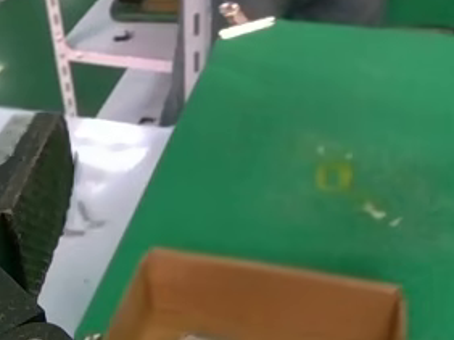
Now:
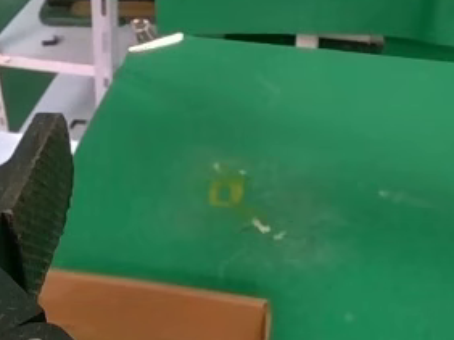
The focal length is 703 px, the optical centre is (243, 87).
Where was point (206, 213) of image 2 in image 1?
[316, 197]
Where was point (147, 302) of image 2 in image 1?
[267, 285]
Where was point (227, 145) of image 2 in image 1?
[331, 129]
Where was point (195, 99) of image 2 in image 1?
[292, 82]
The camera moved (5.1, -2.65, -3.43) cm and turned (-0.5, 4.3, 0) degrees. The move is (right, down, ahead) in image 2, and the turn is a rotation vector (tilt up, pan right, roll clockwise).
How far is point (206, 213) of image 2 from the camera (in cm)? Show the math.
Match in image 1: (316, 197)
Lens distortion: small
With the camera's turn undone = (316, 197) rotated by (0.5, -4.3, 0) degrees = (263, 190)
Disparity in x = 263 − 206 = 57 px
Pixels from centre = 263 − 243 = 20 px
Depth = (focal length × move right − pixels from centre × move ahead) ÷ disparity = (703 × 5.1 − 20 × (-3.43)) ÷ 57 = (3585.3 − (-68.6)) ÷ 57 = 3653.9 ÷ 57 = 64.1 cm
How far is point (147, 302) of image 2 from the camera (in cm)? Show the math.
Match in image 1: (267, 285)
Lens distortion: small
With the camera's turn undone = (267, 285) rotated by (0.5, -4.3, 0) degrees = (214, 278)
Disparity in x = 214 − 147 = 67 px
Pixels from centre = 214 − 243 = -29 px
Depth = (focal length × move right − pixels from centre × move ahead) ÷ disparity = (703 × 5.1 − (-29) × (-3.43)) ÷ 67 = (3585.3 − 99.47) ÷ 67 = 3485.83 ÷ 67 = 52.0 cm
